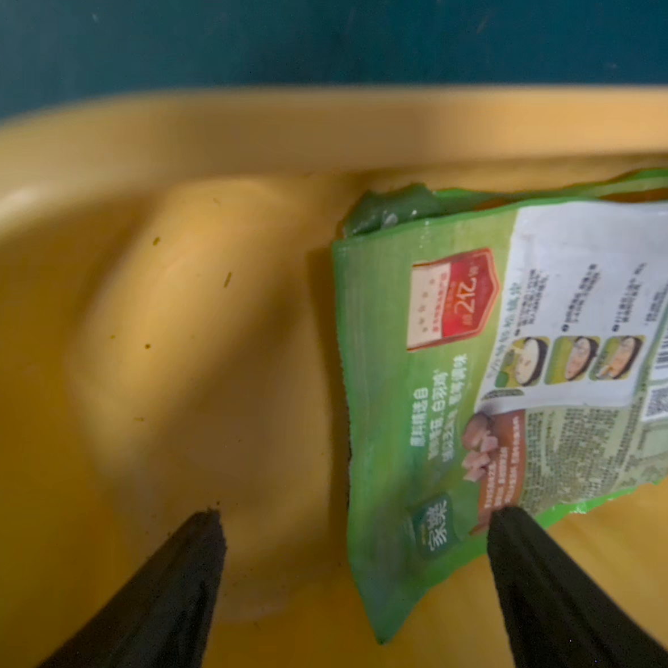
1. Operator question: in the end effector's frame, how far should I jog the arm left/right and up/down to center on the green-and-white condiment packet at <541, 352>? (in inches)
right 2.4 in, then up 0.9 in
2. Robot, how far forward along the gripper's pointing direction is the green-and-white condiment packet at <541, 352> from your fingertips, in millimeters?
46 mm
